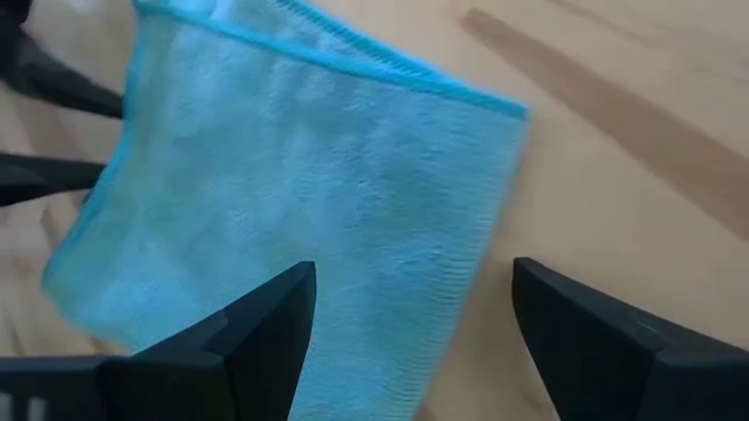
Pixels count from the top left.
With 6 cm more along my pointing direction, would I still be short of the light blue towel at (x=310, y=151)? (Y/N)
Answer: N
To get my fingers lined up with the light blue towel, which way and how far do I move sideways?
Answer: left: 3 cm
In the camera on the hand, the light blue towel is how much up or down from the gripper center line?
Answer: up: 3 cm
